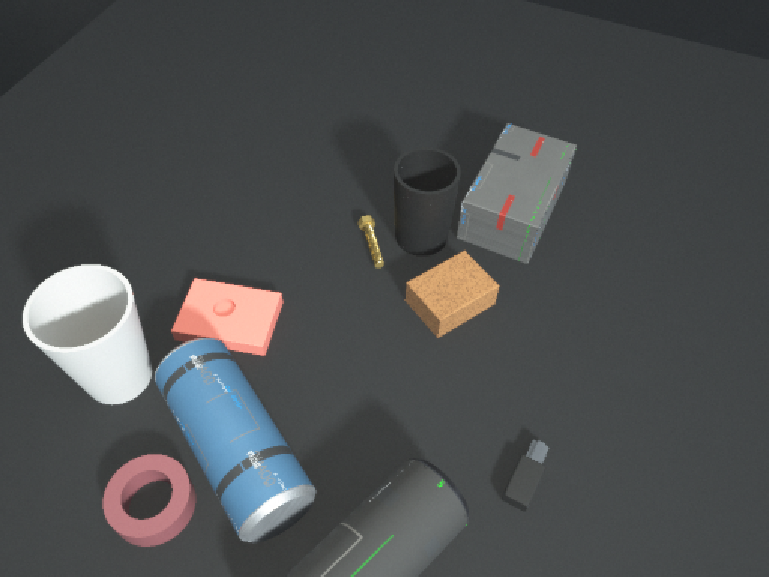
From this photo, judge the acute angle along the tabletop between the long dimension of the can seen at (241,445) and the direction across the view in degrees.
56

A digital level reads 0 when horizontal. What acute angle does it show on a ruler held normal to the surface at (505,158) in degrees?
90

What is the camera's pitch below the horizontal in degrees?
54

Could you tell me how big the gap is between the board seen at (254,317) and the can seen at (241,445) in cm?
1.5

